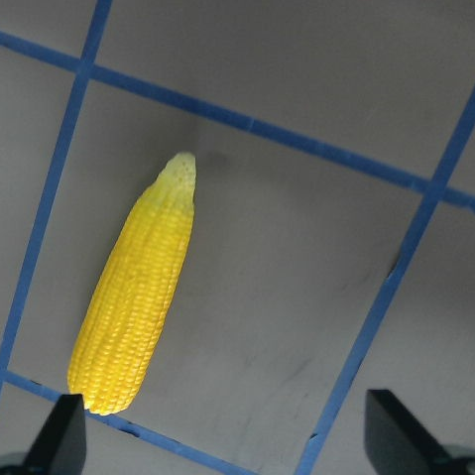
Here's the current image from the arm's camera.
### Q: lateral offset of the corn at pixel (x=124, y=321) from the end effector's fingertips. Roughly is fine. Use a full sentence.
Relative to the jaws, the side-to-side position of the corn is 5 cm to the left.

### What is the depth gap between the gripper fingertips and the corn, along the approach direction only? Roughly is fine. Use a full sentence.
To be level with the corn, the gripper must still advance 13 cm.

